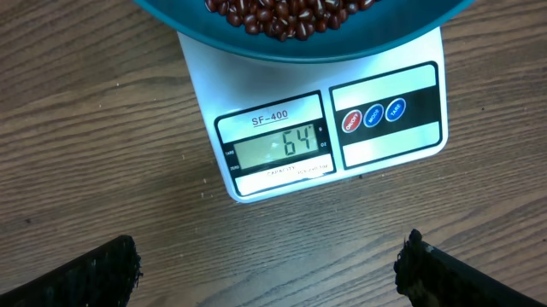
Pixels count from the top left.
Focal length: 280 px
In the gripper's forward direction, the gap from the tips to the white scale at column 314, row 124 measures 9.6 cm.
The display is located 9.4 cm from the end effector's fingertips.
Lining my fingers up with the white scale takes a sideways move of 2.6 cm right.
